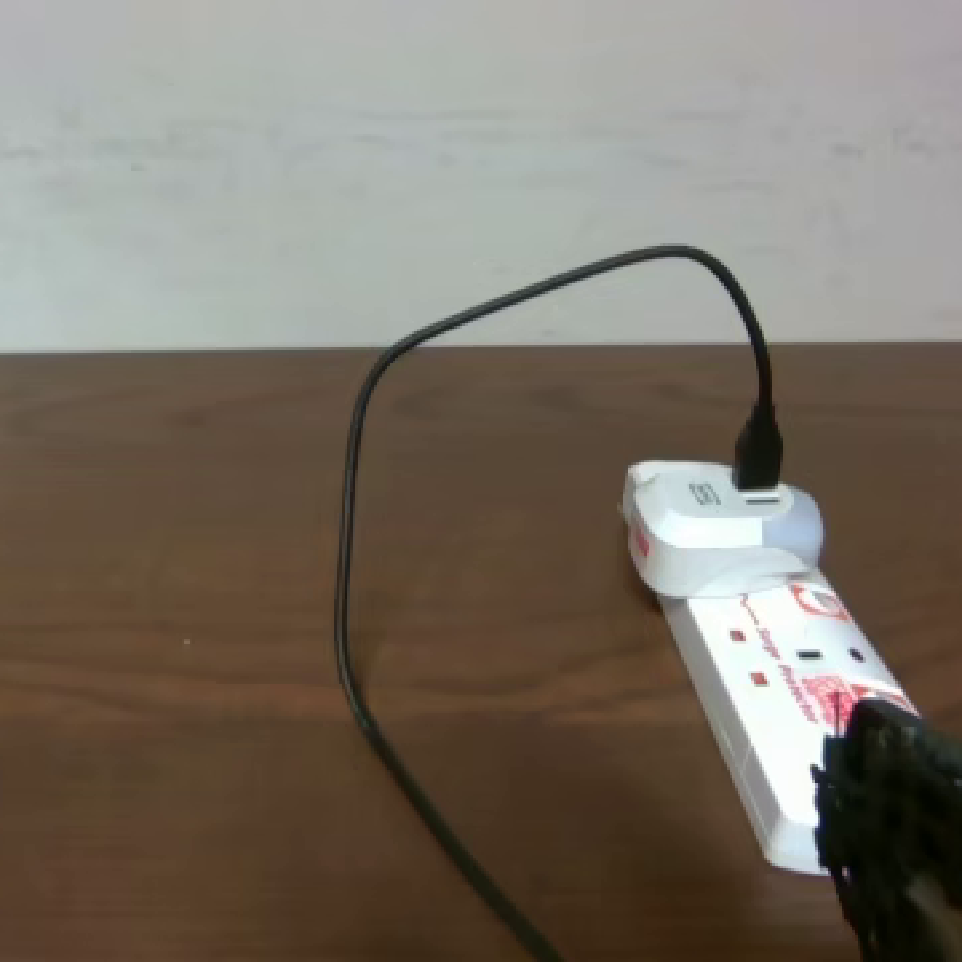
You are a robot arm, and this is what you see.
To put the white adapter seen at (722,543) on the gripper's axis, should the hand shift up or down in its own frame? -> down
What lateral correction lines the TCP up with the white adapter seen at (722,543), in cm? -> right 12.8 cm
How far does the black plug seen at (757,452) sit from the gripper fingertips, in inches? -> approximately 11.3 in
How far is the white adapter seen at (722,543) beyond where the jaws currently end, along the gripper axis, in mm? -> approximately 216 mm
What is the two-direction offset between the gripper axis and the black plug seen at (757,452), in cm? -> right 14.6 cm and down 6.0 cm
